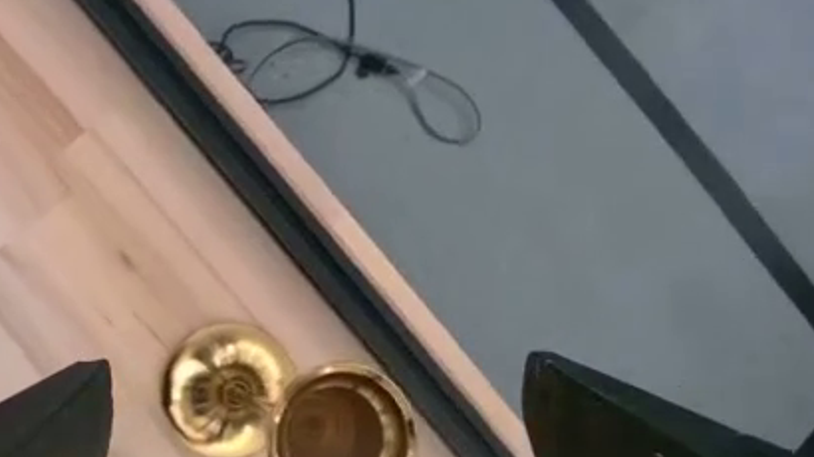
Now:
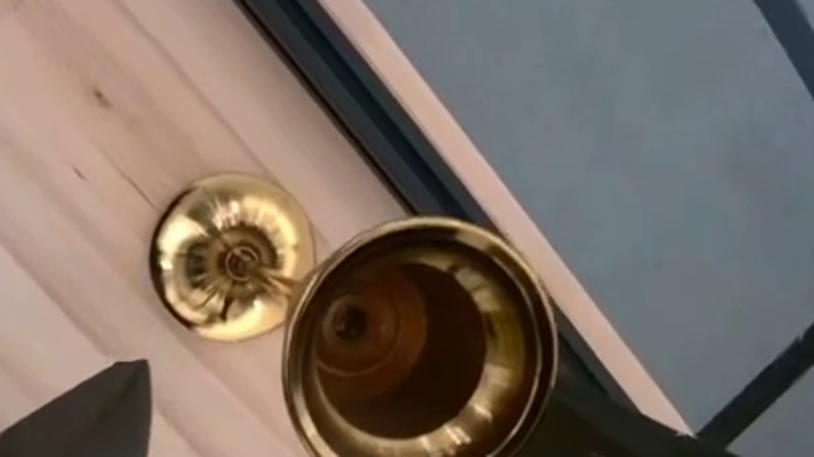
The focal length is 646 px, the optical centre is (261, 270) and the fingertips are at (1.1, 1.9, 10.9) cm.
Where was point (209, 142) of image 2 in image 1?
[212, 298]
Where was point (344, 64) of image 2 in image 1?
[316, 240]
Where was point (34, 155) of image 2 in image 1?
[73, 306]
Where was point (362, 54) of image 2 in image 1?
[330, 232]
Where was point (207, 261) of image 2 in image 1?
[208, 392]
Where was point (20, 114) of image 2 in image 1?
[65, 274]
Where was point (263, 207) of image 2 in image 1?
[253, 349]
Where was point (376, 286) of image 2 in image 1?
[323, 400]
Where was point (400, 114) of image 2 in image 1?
[360, 279]
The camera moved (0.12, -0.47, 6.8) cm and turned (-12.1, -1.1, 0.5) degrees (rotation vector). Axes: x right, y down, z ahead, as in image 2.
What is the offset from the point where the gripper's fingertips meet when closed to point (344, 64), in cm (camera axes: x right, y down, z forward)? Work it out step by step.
Same point in image 1: (316, 240)
Lens distortion: small
With the camera's turn undone = (316, 240) rotated by (12.1, 1.1, -0.5) degrees = (330, 99)
Disparity in y = 99 - 64 = 35 px
Pixels from centre = 99 - 270 = -171 px
Depth = (focal length × move down - pixels from centre × move ahead) / disparity = (646 × (-0.47) - (-171) × 6.8) / 35 = (-303.62 - (-1162.8)) / 35 = 859.18 / 35 = 24.5 cm
Right of the camera = (x - centre x) × depth / focal length = (344 - 261) × 24.5 / 646 = 3.1 cm
Down from the camera = (y - centre y) × depth / focal length = (64 - 270) × 24.5 / 646 = -7.8 cm
From the fingertips = (right, down, depth) - fingertips = (3.1, -7.8, 24.5) - (1.1, 1.9, 10.9) = (2.0, -9.7, 13.6) cm
Would closing now pinch that exact spot? no
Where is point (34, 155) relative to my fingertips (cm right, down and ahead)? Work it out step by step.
Same point in image 1: (73, 306)
Lens distortion: small
With the camera's turn undone = (73, 306) rotated by (12.1, 1.1, -0.5) degrees = (84, 171)
Disparity in x = 84 - 34 = 50 px
Pixels from centre = 84 - 261 = -177 px
Depth = (focal length × move right - pixels from centre × move ahead) / disparity = (646 × 0.12 - (-177) × 6.8) / 50 = (77.52 - (-1203.6)) / 50 = 1281.12 / 50 = 25.6 cm
Right of the camera = (x - centre x) × depth / focal length = (34 - 261) × 25.6 / 646 = -9.0 cm
Down from the camera = (y - centre y) × depth / focal length = (155 - 270) × 25.6 / 646 = -4.6 cm
From the fingertips = (right, down, depth) - fingertips = (-9.0, -4.6, 25.6) - (1.1, 1.9, 10.9) = (-10.1, -6.5, 14.7) cm
Would closing now pinch that exact spot? no
